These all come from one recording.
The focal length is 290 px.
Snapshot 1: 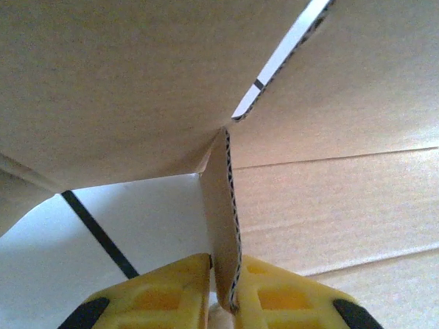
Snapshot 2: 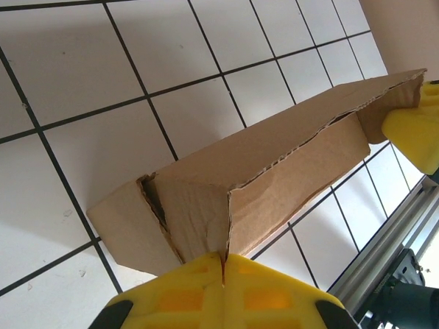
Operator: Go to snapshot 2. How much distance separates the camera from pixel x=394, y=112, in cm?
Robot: around 17.2 centimetres
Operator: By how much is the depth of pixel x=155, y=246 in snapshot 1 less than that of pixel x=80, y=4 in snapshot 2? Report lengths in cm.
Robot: 15.3 centimetres
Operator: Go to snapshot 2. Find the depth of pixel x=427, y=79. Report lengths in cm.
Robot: around 55.6 centimetres
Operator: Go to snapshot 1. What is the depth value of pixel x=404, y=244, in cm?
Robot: around 12.6 centimetres
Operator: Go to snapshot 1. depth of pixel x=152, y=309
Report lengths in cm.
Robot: around 7.1 centimetres
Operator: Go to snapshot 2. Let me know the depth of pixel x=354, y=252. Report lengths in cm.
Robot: around 41.3 centimetres
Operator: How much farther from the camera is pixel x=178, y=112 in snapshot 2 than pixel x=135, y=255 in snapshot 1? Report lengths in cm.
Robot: 19.2 centimetres
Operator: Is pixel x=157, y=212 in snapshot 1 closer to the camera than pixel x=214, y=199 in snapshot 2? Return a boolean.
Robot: false
